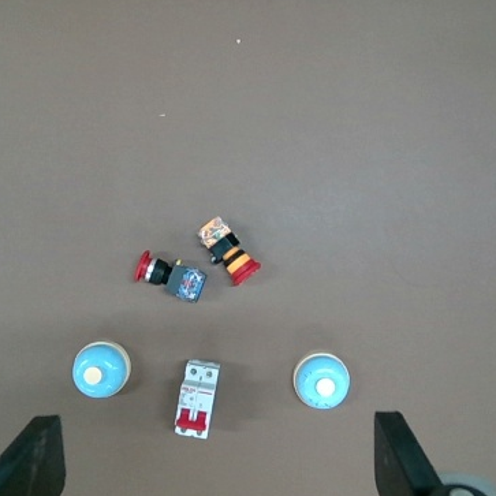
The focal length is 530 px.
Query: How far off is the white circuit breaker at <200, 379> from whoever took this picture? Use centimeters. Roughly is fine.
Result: About 57 cm.
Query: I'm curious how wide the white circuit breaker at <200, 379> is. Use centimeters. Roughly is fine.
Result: Close to 4 cm.
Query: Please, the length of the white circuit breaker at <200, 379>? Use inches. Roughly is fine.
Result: It's about 3 in long.
